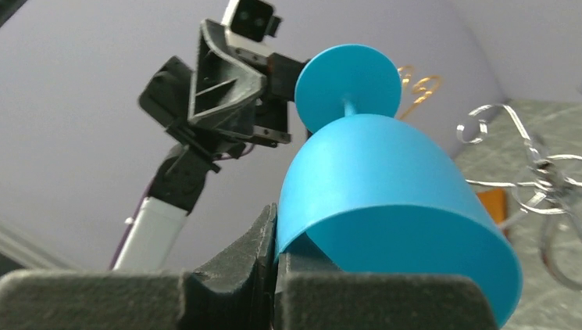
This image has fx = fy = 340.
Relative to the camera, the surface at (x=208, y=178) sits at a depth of 0.751 meters.
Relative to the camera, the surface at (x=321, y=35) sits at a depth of 0.736 meters.
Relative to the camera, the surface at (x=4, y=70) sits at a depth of 0.646 meters.
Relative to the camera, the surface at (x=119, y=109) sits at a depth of 0.704 meters.
